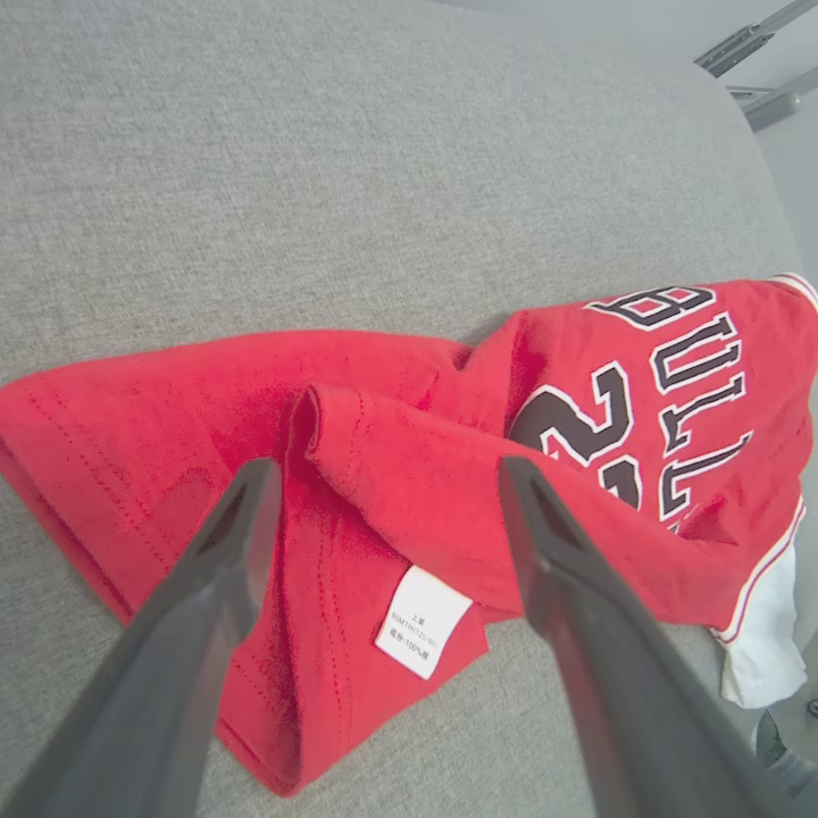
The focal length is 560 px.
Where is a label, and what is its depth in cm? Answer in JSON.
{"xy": [423, 622], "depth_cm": 19.5}
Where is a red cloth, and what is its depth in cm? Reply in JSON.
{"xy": [152, 431], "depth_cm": 15.2}
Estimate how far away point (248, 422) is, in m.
0.171
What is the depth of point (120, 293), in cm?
17.1
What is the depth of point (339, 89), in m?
0.245
